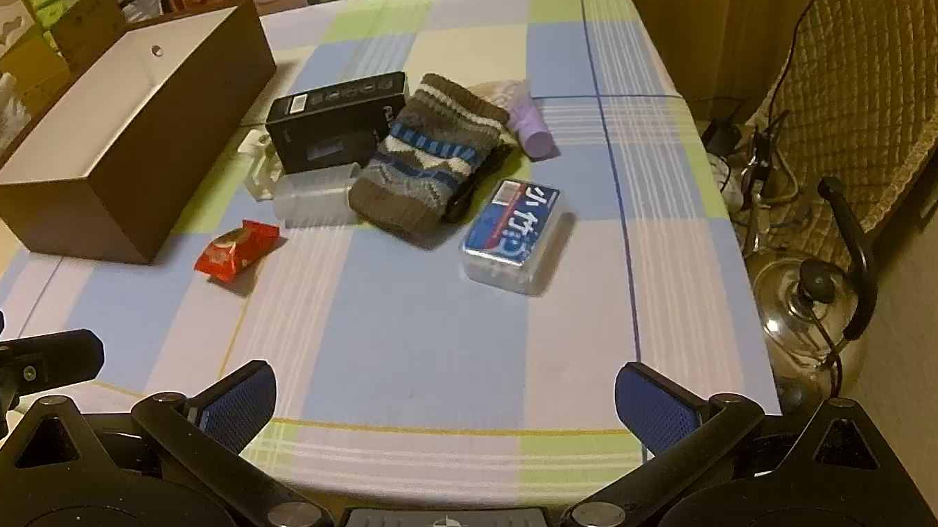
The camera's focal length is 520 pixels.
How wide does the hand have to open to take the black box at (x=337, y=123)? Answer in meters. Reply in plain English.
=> To grasp the black box at (x=337, y=123), the gripper must open about 0.072 m.
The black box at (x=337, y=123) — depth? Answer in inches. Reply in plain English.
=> The camera is separated from the black box at (x=337, y=123) by 17.3 in.
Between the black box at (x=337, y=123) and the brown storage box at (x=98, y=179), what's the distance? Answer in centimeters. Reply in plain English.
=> The distance of the black box at (x=337, y=123) from the brown storage box at (x=98, y=179) is about 22.0 cm.
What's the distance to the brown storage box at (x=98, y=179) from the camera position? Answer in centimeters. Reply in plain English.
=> In camera coordinates, the brown storage box at (x=98, y=179) has a depth of 37.2 cm.
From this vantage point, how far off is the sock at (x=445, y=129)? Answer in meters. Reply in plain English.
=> The z-distance from the camera to the sock at (x=445, y=129) is 0.438 m.
